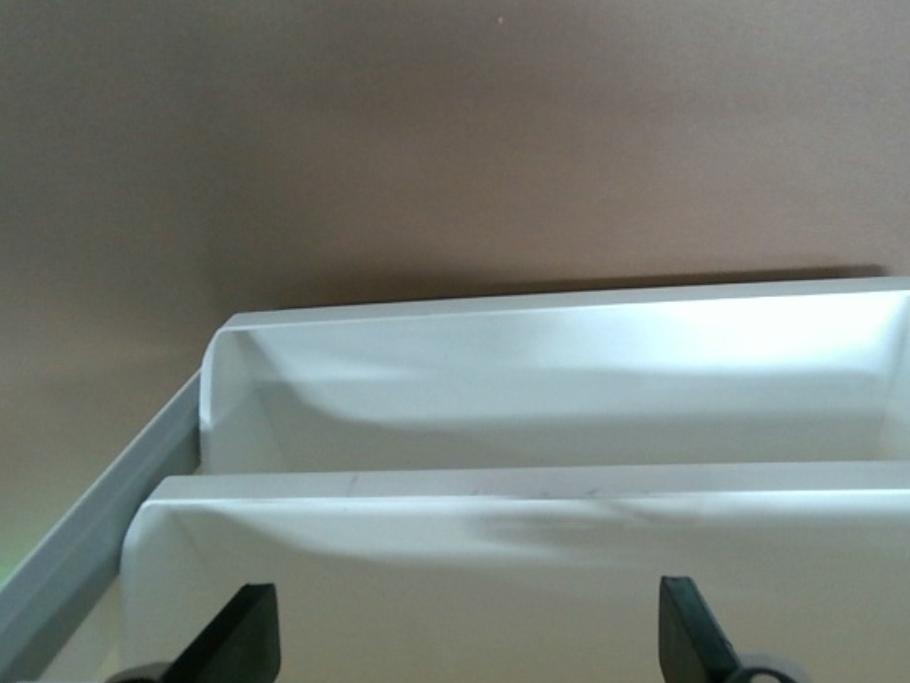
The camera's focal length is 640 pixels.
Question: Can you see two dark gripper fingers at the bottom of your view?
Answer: Yes, two dark fingers are visible at the bottom edge.

Question: relative position of the white drawer fronts at (571,511) wrt fingertips in gripper coords
Answer in meters. Number only. Use signs: + is left and up and forward.
Answer: (-0.03, +0.02, +0.02)

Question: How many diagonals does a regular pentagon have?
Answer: A regular pentagon has five diagonals.

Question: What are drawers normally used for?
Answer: They are normally used for storing things.

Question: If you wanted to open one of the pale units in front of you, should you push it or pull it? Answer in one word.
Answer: Pull

